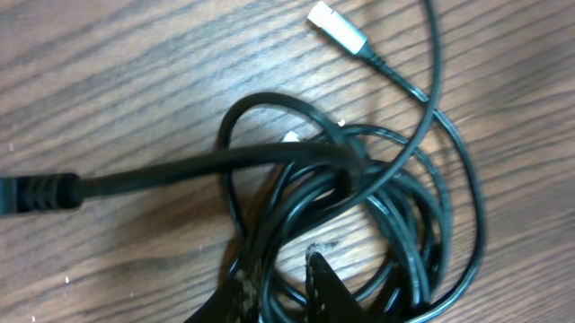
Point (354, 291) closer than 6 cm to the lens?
no
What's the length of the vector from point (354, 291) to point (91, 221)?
12 cm
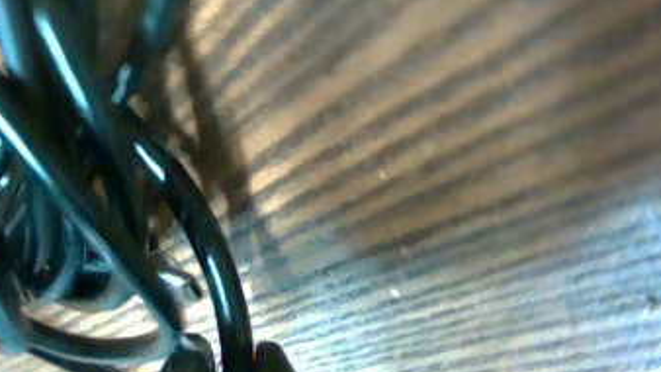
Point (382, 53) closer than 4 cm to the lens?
no
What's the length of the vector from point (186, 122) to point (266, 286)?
3 cm
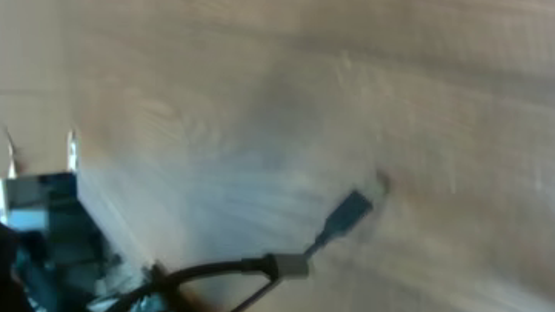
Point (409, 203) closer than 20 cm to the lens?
no
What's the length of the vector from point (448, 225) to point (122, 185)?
53 cm
